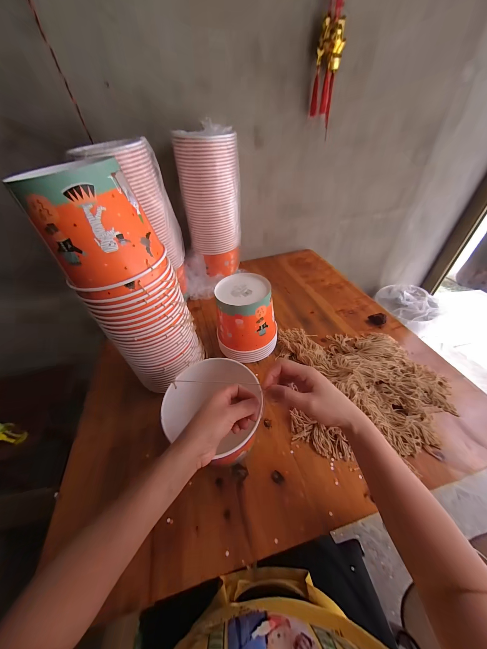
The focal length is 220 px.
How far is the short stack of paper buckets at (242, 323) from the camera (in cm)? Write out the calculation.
Endpoints: (243, 272), (249, 363)
Actual size ≈ 23.2 cm
Size in pixels = √((249 − 243)² + (363 − 272)²) = 91 px
Distance = focal length × actual size / size in pixels = 220 × 23.2 / 91 = 56.1 cm
